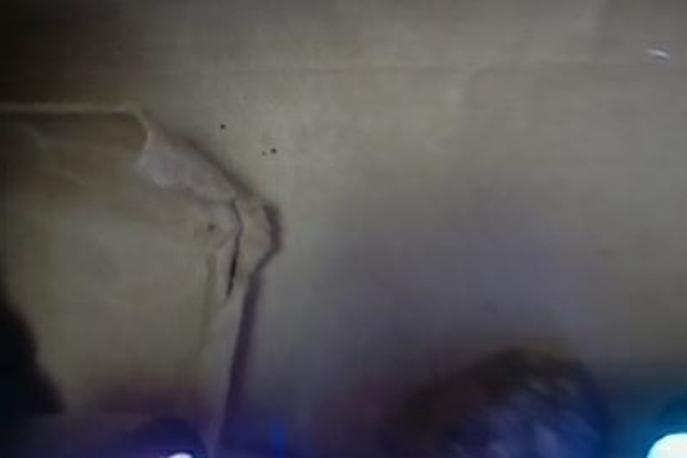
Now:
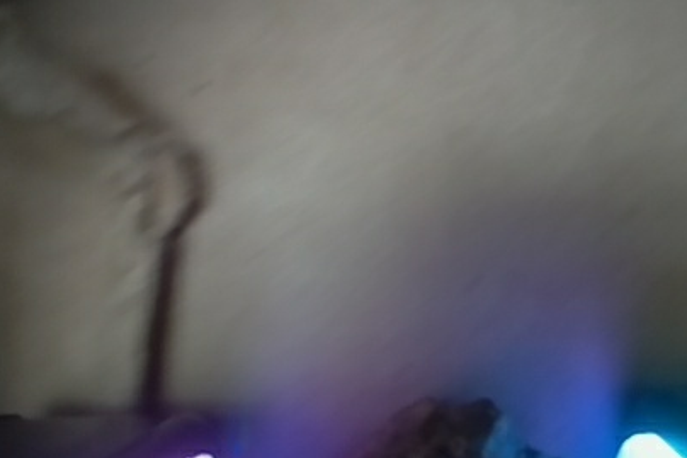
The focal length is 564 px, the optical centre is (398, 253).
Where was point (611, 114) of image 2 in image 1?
[605, 176]
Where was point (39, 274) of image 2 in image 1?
[132, 308]
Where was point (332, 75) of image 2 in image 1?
[391, 143]
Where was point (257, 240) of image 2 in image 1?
[327, 275]
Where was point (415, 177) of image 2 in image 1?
[456, 224]
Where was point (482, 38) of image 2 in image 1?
[509, 116]
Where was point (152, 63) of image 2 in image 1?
[237, 130]
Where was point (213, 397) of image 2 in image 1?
[288, 403]
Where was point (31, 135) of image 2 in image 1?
[126, 189]
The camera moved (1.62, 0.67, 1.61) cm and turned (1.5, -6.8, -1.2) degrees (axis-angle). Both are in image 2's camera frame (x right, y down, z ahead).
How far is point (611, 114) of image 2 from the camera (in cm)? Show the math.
Match in image 1: (605, 176)
Lens distortion: small
Without the rotation = (605, 176) rotated by (-1.5, 6.8, 1.2) degrees = (686, 193)
Shift in y = 193 − 114 = 79 px
Pixels from centre = 193 − 253 = -60 px
Depth = (focal length × move down − pixels from centre × move ahead) / shift = (564 × 0.67 − (-60) × 1.61) / 79 = (377.88 − (-96.6)) / 79 = 474.48 / 79 = 6.0 cm
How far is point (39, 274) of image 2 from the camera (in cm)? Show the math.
Match in image 1: (132, 308)
Lens distortion: too large to triangulate
Estimated depth ≈ 6.9 cm
